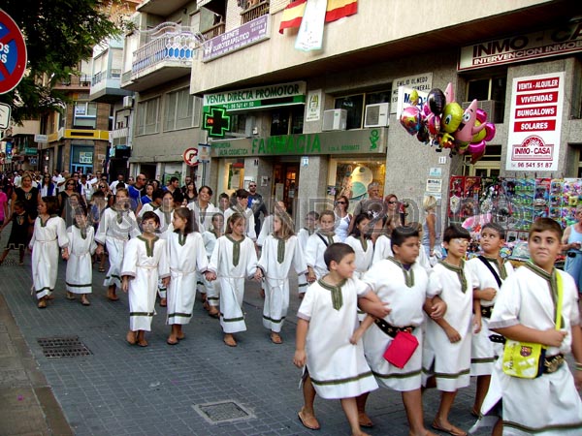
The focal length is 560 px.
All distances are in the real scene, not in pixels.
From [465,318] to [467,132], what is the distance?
5562mm

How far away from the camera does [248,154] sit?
20.1 metres

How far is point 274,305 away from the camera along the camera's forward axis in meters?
7.48

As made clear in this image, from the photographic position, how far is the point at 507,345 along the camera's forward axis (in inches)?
139

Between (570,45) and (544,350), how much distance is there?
835 cm

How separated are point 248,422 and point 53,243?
567 centimetres

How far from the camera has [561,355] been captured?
11.2 feet

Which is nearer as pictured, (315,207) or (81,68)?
(315,207)

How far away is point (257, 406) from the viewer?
16.5ft

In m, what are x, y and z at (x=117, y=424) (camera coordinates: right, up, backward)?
(-1.39, -1.66, -4.49)

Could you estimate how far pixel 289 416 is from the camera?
4.86 meters

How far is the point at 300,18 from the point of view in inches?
591

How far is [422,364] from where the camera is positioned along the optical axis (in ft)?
15.6

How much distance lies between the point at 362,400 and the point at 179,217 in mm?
3577

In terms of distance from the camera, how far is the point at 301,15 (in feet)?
49.0

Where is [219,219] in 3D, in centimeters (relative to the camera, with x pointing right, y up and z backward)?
(-121, -2, -952)

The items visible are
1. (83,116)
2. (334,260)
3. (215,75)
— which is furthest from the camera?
(83,116)

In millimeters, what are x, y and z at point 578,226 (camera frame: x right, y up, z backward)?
(4229, -121, -8242)

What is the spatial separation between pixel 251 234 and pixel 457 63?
582 cm

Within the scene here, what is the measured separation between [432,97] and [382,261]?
5.54 meters

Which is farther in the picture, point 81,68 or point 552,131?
point 81,68

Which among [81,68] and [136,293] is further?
[81,68]

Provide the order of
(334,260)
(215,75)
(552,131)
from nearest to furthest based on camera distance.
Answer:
(334,260) → (552,131) → (215,75)
